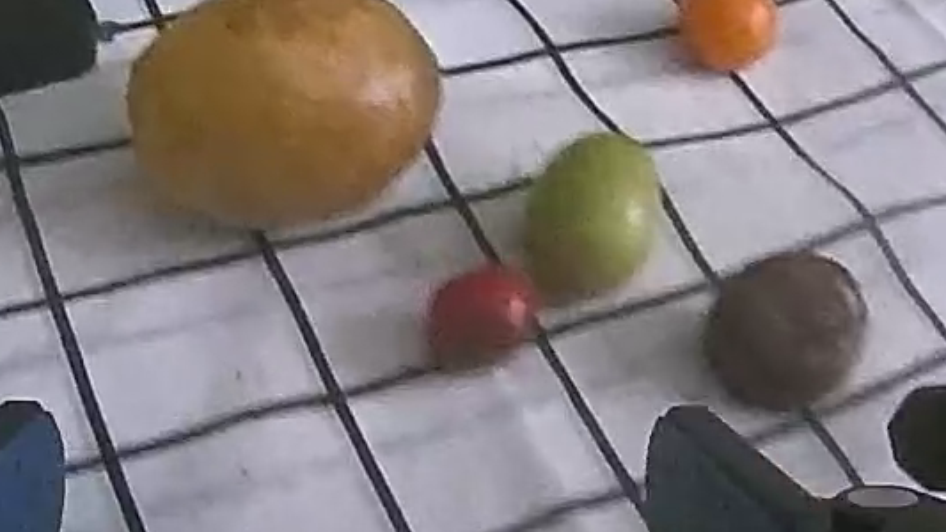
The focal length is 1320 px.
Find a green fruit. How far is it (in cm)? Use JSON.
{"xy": [599, 199], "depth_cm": 27.2}
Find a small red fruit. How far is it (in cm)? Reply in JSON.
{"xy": [480, 320], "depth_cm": 25.6}
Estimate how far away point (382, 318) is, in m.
0.272
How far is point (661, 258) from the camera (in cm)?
29.3
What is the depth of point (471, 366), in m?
0.264
